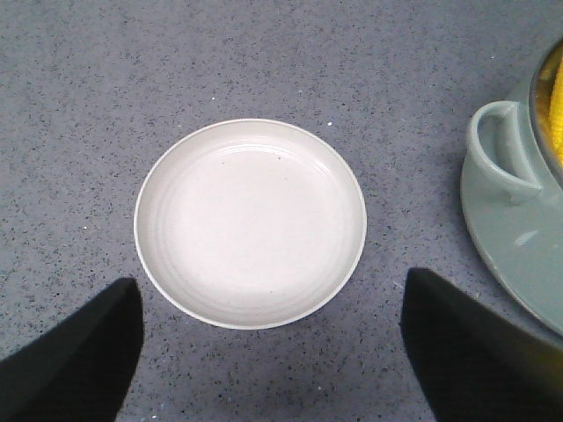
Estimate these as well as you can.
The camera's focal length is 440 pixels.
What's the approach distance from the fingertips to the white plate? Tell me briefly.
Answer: Approx. 250 millimeters.
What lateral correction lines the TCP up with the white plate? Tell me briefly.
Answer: 14 millimeters left, approximately.
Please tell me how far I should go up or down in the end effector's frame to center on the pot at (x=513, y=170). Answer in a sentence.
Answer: Move 24 millimeters down.
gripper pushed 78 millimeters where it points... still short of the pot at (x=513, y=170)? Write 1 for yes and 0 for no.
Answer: 1
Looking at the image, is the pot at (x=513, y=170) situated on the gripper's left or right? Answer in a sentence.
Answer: For the pot at (x=513, y=170), it's right.
